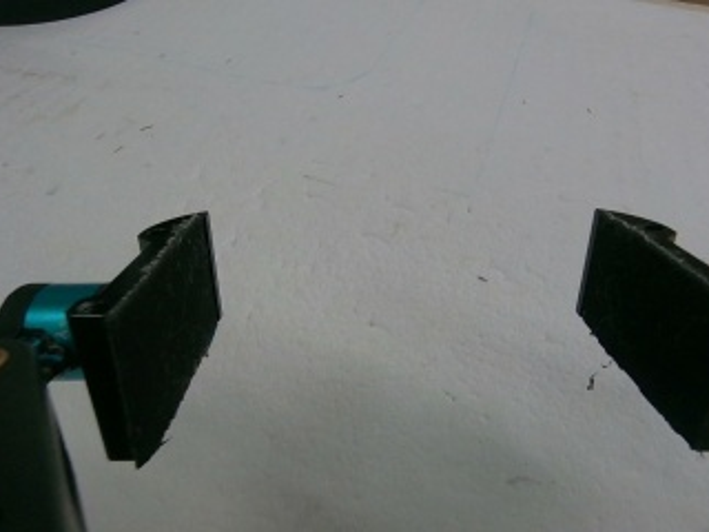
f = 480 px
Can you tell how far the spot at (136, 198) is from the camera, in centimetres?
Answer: 18.4 centimetres
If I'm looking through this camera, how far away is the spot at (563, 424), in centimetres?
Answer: 12.5 centimetres
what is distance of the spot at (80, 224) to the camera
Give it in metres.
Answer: 0.175 metres
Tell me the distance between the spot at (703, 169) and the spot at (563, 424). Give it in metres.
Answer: 0.145 metres
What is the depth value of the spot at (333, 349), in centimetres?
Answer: 14.0 centimetres
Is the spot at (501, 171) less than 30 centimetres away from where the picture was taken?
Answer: yes
